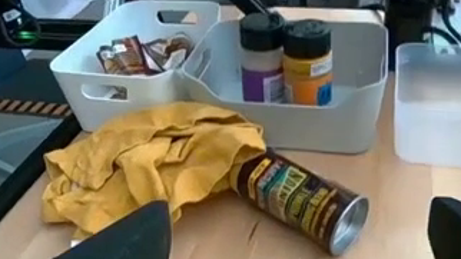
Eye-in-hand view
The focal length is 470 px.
Measured against the brown tin near <299, 202>, the mustard-yellow cloth near <153, 166> falls to the left in the image.
from the camera's view, the mustard-yellow cloth near <153, 166> is, relative to the white bin near <347, 115>, on the left.
Considering only the image's vertical axis, the way the brown tin near <299, 202> lies from the white bin near <347, 115> is down.
Along the image's vertical axis, the white bin near <347, 115> is displaced from the mustard-yellow cloth near <153, 166> in this direction: up.
